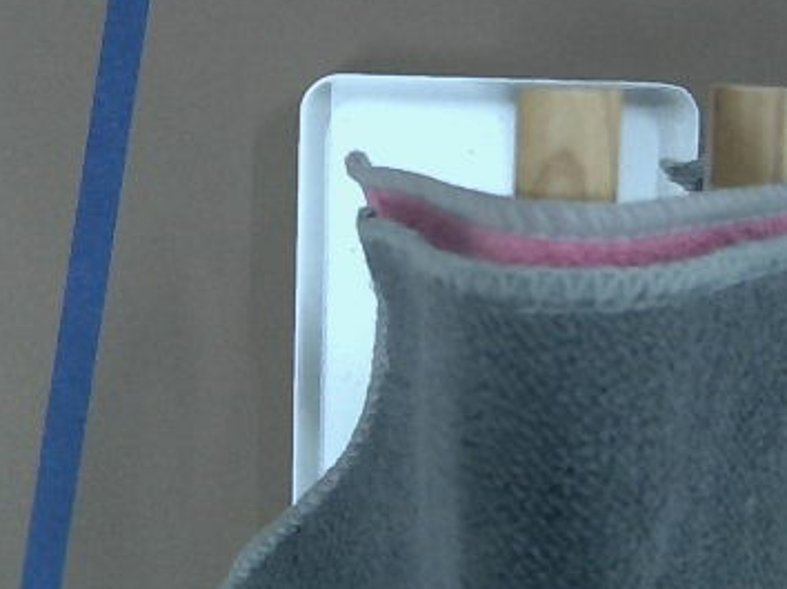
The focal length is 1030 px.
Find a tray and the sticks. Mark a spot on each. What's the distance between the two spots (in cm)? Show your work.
Tray: at (323, 278), depth ≈ 27.0 cm
Sticks: at (568, 143), depth ≈ 14.0 cm
Gap across the image ≈ 6.3 cm
Depth gap = 27.0 - 14.0 = 13.0 cm
Straight-line distance = √(gap across the image² + depth gap²) = √(6.3² + 13.0²) = 14.4 cm
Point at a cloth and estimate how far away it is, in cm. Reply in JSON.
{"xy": [590, 456], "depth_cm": 13.7}
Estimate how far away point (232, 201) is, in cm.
26.6
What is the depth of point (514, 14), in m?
0.274
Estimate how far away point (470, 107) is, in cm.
27.3
